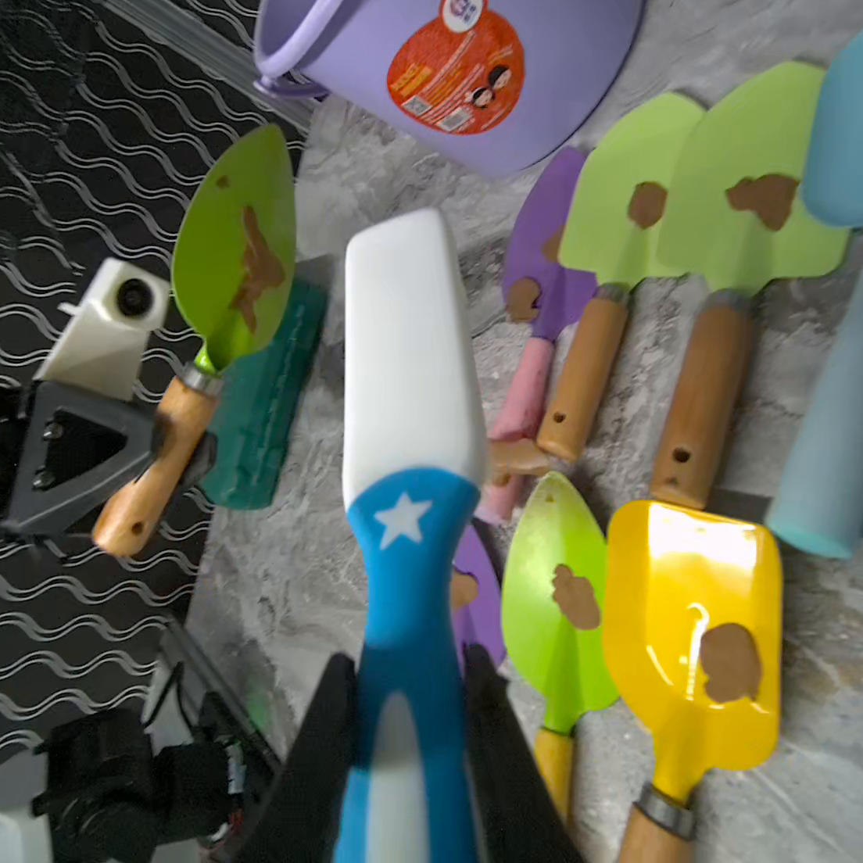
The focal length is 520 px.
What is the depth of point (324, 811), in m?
0.06
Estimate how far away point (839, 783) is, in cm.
17.4
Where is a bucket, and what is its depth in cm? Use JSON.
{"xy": [465, 27], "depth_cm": 27.4}
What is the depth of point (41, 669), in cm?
62.7
